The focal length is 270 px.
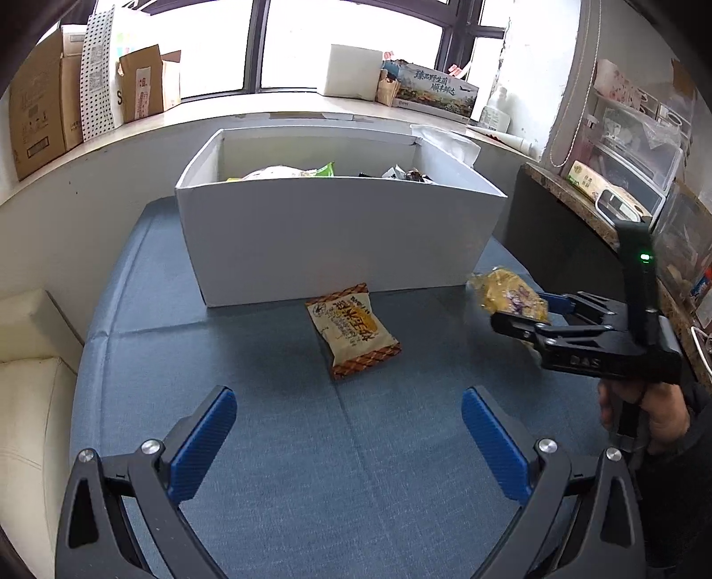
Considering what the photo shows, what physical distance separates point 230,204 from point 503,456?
0.666 feet

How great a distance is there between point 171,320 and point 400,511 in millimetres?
246

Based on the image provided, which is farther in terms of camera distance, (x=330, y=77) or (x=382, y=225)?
(x=330, y=77)

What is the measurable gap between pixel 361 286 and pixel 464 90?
2.767 feet

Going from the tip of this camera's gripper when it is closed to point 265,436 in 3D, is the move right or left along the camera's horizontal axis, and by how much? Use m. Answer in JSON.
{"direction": "left", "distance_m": 0.059}

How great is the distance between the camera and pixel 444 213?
21.8cm

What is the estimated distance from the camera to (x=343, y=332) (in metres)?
0.215

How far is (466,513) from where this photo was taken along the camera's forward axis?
0.469 feet

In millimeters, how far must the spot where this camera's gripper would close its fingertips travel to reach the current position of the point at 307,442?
75

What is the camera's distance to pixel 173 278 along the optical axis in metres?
0.249

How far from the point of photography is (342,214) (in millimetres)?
197

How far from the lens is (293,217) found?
188 millimetres

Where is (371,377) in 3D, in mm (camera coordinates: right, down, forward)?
(16, 54, 212)

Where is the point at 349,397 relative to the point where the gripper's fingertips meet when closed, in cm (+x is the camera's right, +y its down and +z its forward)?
(-0.1, 3.2, 6.6)

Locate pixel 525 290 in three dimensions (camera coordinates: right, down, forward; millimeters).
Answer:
(174, -18, 234)

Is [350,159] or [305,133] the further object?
[350,159]

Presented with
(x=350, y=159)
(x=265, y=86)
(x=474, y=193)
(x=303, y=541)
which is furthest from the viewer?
(x=265, y=86)

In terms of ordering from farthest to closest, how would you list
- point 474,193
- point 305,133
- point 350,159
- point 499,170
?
point 499,170, point 350,159, point 305,133, point 474,193

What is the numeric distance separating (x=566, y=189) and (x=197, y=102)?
3.331 feet

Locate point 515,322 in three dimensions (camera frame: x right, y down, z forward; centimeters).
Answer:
(13.2, 1.1, 19.3)

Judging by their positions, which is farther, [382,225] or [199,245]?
[382,225]

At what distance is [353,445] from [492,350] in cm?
16.7

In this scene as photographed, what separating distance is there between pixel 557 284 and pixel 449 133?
109.9cm

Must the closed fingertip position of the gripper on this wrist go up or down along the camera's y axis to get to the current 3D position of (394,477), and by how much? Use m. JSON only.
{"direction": "down", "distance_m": 0.080}

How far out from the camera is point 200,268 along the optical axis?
19.8 cm

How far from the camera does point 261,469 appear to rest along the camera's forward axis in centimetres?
15.1

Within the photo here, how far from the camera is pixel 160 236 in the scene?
0.971 ft
